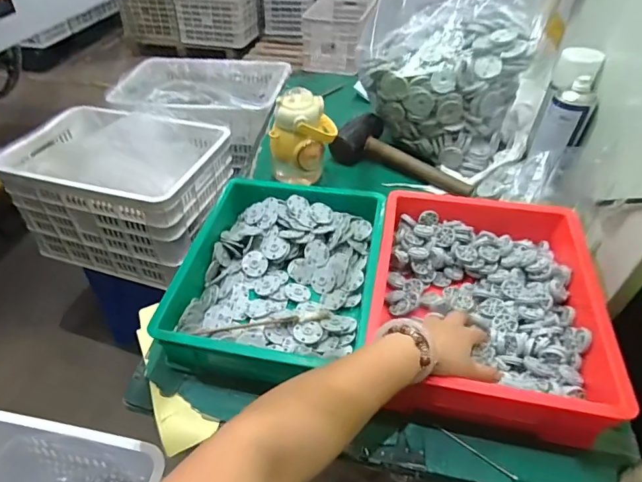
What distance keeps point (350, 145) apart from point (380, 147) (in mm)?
61

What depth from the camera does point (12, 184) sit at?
3.505ft

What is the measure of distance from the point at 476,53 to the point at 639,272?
18.77 inches

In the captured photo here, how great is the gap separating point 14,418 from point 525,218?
908 millimetres

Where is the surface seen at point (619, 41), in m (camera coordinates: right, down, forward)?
(0.500, -0.333, 0.851)

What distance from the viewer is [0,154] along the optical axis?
3.628ft

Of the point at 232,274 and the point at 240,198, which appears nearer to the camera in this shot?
the point at 232,274

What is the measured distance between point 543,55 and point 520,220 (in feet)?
2.360

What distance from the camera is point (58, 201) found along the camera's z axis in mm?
1071

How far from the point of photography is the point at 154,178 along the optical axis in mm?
1025

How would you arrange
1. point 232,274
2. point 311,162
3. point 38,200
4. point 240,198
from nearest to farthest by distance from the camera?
1. point 232,274
2. point 240,198
3. point 311,162
4. point 38,200

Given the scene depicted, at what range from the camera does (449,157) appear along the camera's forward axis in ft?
3.074

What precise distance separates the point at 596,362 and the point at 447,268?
232 mm

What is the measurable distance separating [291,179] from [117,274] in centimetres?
63.0

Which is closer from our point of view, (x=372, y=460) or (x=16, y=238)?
(x=372, y=460)

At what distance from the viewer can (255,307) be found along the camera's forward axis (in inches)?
25.07

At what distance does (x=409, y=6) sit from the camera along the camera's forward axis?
0.970 meters

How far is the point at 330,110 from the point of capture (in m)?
1.223

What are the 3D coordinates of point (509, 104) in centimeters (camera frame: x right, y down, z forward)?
(36.0, -26.1, 94.1)

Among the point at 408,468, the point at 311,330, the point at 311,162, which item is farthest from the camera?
the point at 311,162

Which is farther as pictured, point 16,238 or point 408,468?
point 16,238

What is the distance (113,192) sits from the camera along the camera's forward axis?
39.17 inches

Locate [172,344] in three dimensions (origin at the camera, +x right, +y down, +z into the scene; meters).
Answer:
(-0.182, 0.126, 0.511)
